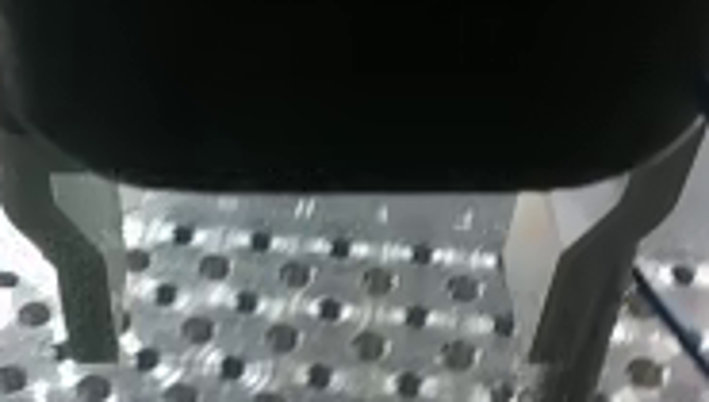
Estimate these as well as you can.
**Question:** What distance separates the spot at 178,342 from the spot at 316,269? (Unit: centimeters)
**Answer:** Looks like 3.9 cm.

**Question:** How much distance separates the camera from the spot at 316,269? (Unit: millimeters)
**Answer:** About 283 mm from the camera.

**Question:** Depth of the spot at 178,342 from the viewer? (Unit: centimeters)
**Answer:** Roughly 26.5 cm.

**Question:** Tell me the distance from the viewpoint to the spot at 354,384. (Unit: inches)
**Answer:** That's 10.1 in.

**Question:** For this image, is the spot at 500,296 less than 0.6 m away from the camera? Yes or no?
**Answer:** yes

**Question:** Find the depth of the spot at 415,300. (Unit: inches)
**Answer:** Looks like 10.9 in.

